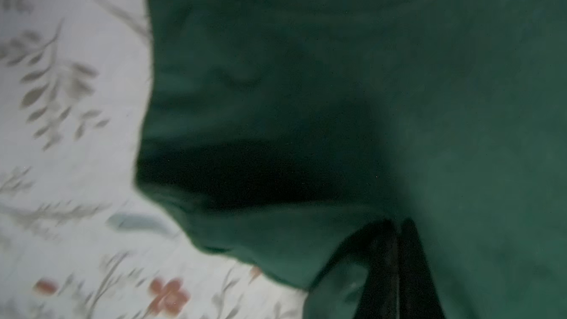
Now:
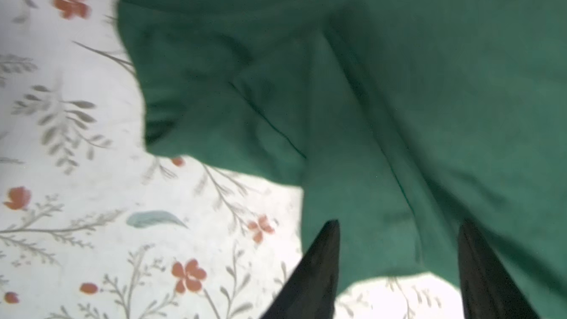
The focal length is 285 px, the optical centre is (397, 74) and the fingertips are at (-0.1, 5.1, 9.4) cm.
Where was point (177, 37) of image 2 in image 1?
[216, 26]
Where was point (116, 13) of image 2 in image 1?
out of view
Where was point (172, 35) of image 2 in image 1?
[211, 22]
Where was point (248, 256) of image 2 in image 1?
[241, 288]
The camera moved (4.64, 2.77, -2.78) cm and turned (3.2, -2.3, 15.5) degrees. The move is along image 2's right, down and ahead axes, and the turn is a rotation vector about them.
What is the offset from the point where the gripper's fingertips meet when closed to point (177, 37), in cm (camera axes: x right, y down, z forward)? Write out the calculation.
In image 1: (216, 26)
Lens distortion: small
Without the rotation = (216, 26) rotated by (-3.2, 2.3, -15.5) degrees = (228, 90)
Disparity in y = 90 - 37 = 53 px
Pixels from centre = 90 - 74 = 16 px
Depth = (focal length * move down - pixels from centre * move ahead) / disparity = (285 * 2.77 - 16 * (-2.78)) / 53 = (789.45 - (-44.48)) / 53 = 833.93 / 53 = 15.7 cm
Right of the camera = (x - centre x) * depth / focal length = (177 - 397) * 15.7 / 285 = -12.1 cm
Down from the camera = (y - centre y) * depth / focal length = (37 - 74) * 15.7 / 285 = -2.0 cm
Offset = (right, down, depth) - fingertips = (-12.1, -2.0, 15.7) - (-0.1, 5.1, 9.4) = (-12.0, -7.1, 6.3) cm
Between the fingers? no
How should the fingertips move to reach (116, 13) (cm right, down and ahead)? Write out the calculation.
In image 1: out of view, so can't triangulate
Depth ~ 15.8 cm
Right of the camera ~ -15.6 cm
Down from the camera ~ -3.2 cm
Offset = (right, down, depth) - fingertips = (-15.6, -3.2, 15.8) - (-0.1, 5.1, 9.4) = (-15.5, -8.3, 6.4) cm
Between the fingers? no
